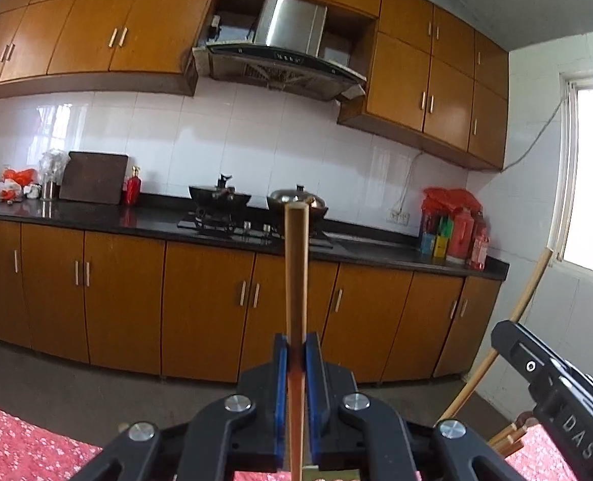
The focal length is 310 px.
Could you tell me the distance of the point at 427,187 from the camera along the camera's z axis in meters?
2.06

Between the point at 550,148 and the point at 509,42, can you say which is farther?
the point at 509,42

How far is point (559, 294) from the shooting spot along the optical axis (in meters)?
1.24

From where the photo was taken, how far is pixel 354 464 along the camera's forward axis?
62 mm

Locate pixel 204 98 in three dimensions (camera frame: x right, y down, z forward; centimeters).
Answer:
(-53.3, -83.9, 164.2)

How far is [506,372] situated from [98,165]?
2.75 m

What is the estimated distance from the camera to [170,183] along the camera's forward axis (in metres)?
1.68

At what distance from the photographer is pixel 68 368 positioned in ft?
3.80

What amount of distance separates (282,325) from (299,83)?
128.4 cm

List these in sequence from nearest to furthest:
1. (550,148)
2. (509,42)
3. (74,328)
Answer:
(74,328)
(550,148)
(509,42)

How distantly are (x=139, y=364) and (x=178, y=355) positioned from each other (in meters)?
0.21

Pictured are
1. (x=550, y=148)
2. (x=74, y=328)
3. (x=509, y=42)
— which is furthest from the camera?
(x=509, y=42)

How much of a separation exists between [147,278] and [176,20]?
49.88 inches

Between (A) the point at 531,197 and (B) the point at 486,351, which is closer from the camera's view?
(A) the point at 531,197

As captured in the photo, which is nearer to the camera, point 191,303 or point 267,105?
point 191,303

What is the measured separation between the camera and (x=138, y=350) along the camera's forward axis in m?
1.25

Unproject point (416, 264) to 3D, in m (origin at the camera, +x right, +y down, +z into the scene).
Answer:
(0.614, 0.113, 1.514)

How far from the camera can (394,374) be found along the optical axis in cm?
160.5

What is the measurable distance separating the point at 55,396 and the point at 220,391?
2.716 feet

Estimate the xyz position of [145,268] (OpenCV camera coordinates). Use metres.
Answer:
(-0.629, 0.108, 1.191)

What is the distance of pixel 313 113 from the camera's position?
1803 millimetres

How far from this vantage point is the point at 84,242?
1102 mm

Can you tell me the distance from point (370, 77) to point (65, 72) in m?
1.61
